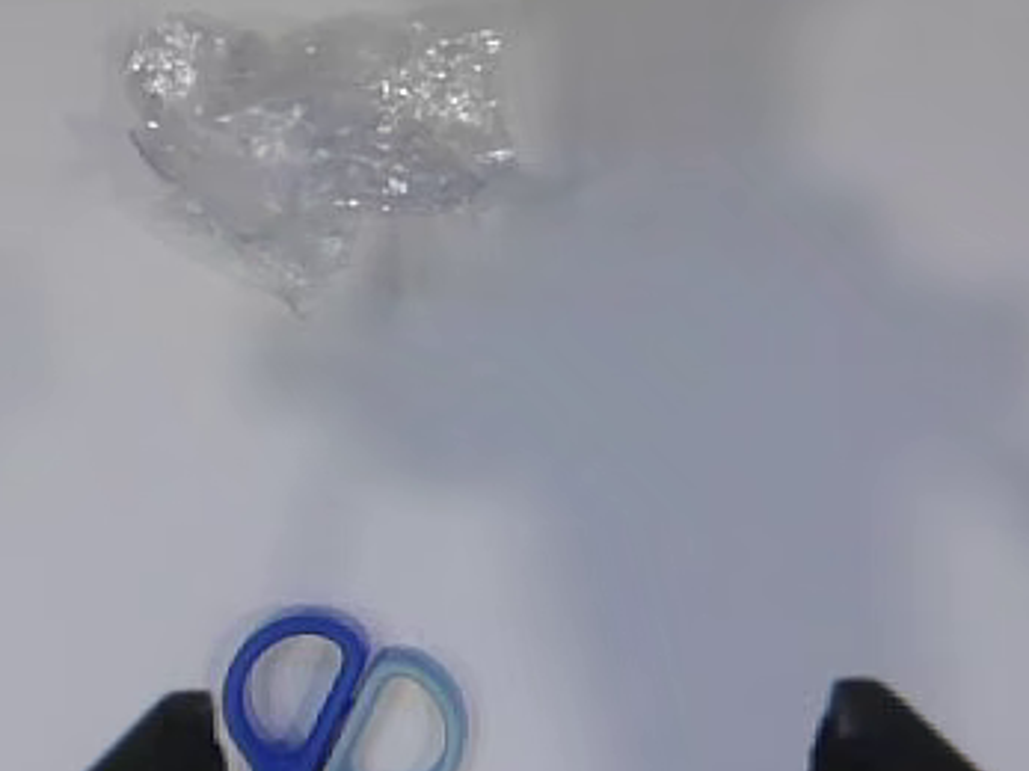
Tell me if the plastic sheet located at (315,134) would slide into a 10cm opening without touching the sides. Yes or no?
Answer:
Yes.
Camera distance of the plastic sheet located at (315,134)?
Answer:
Approximately 33.0cm.
